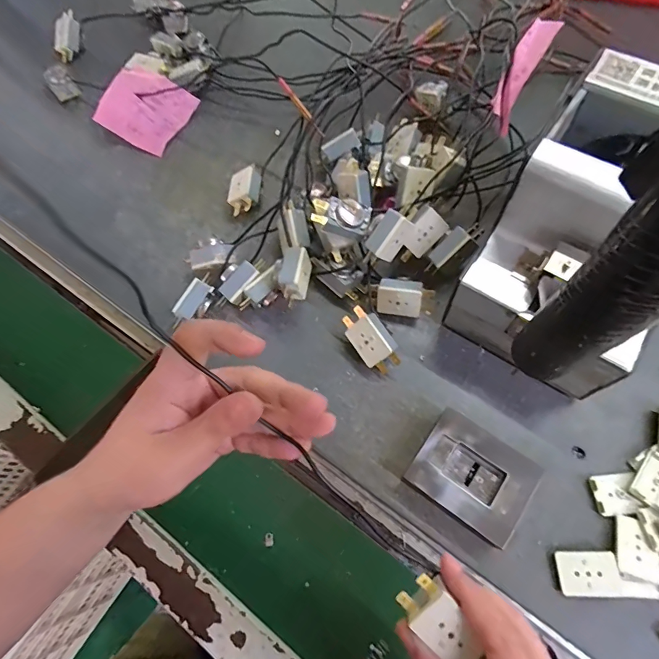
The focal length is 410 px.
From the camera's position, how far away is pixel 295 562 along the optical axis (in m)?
0.341

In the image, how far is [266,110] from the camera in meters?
0.490

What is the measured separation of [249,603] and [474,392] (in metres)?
0.253

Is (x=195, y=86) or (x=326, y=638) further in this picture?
(x=195, y=86)

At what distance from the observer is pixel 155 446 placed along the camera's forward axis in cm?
22.1

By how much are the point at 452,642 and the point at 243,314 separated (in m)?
0.287

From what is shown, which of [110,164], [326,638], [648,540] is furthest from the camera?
[110,164]

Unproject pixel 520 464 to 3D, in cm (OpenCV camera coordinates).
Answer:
(14.1, 9.9, 30.1)

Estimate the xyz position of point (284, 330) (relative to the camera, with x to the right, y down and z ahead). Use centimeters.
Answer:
(-4.2, 0.1, 38.2)

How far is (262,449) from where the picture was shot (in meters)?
0.245

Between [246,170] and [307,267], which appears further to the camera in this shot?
[246,170]

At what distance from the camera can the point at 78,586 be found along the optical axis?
776mm

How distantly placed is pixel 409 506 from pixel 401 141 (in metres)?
0.351

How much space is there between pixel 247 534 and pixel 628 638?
0.282m

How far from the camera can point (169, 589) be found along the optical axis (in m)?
0.337

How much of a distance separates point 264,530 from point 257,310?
0.194m

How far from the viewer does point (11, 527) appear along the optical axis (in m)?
0.257

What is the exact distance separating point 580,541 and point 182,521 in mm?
316

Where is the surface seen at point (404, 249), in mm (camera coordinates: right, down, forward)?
(68, -72, 374)

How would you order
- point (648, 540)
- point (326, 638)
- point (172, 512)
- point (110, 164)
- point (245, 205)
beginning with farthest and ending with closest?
point (110, 164)
point (245, 205)
point (172, 512)
point (326, 638)
point (648, 540)

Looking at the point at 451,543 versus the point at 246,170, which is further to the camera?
the point at 246,170

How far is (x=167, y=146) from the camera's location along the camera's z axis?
48.5 cm

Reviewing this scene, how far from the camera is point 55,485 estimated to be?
0.249 metres
